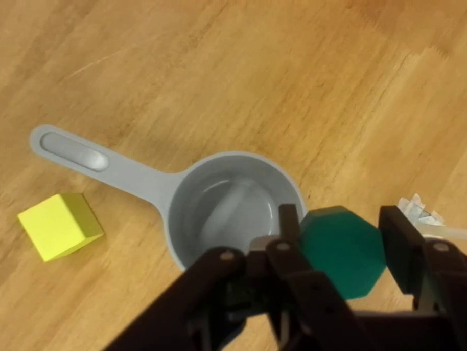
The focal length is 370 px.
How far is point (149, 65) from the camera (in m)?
0.284
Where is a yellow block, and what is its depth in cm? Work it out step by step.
Location: (58, 221)
Edge pixels: (46, 199), (75, 250)
Size in the image = sqrt((75 - 46)^2 + (250 - 199)^2) = 59 px
Real size: about 3.7 cm
Distance from the camera = focal length * real size / size in the image = 370 * 3.7 / 59 = 23.2 cm
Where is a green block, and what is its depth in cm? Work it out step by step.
Location: (342, 239)
Edge pixels: (308, 212), (377, 279)
Size in the image = sqrt((377 - 308)^2 + (279 - 212)^2) = 96 px
Real size: about 4.1 cm
Distance from the camera = focal length * real size / size in the image = 370 * 4.1 / 96 = 15.8 cm
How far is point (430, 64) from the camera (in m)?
0.325
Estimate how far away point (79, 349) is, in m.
0.257
